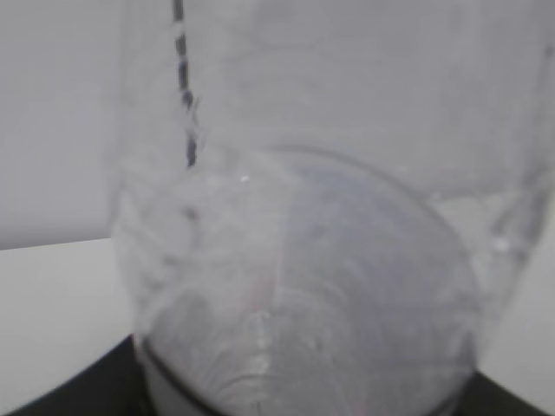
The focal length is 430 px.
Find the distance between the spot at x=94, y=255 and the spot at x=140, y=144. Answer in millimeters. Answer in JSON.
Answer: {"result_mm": 102}
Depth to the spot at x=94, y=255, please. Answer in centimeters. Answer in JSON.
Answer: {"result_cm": 35.6}
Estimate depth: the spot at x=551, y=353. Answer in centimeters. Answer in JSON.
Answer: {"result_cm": 27.4}
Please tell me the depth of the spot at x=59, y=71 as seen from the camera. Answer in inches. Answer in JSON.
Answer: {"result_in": 12.5}
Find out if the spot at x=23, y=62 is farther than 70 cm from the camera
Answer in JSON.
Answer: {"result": false}
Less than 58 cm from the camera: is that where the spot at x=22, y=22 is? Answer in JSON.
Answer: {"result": true}
